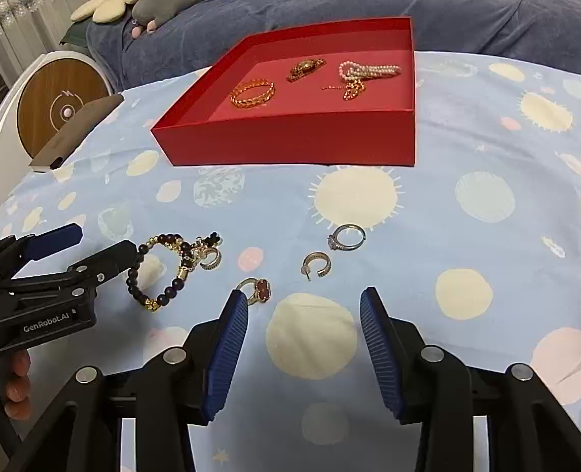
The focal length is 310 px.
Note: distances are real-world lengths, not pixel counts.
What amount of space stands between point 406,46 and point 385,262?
0.316 metres

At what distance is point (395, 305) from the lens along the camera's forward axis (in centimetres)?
16.5

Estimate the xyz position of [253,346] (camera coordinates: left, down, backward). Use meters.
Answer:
(0.022, 0.064, -0.173)

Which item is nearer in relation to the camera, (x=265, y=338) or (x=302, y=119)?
(x=265, y=338)

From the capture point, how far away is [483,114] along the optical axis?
0.233 metres

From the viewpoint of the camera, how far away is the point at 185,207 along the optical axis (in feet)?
0.861

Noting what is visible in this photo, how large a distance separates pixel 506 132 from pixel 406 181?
11.5cm

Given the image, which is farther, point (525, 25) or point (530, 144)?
point (525, 25)

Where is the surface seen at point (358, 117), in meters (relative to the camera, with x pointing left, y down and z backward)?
(-0.046, -0.080, -0.198)

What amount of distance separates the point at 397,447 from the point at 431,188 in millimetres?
170

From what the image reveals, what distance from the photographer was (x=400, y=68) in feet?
1.017

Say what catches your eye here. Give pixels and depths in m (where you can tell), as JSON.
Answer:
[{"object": "red tray", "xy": [292, 144], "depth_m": 0.236}, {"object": "red clover", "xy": [258, 289], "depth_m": 0.195}, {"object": "silver ring", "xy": [347, 236]}, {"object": "hoop earring", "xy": [316, 265]}, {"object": "dark bead bracelet", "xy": [150, 286]}]

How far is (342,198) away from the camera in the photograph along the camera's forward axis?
22.2 centimetres

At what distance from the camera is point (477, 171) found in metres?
0.202

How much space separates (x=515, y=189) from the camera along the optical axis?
0.183m

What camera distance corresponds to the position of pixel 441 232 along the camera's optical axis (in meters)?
0.184

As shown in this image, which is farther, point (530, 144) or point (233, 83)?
point (233, 83)

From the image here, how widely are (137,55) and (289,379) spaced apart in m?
1.267
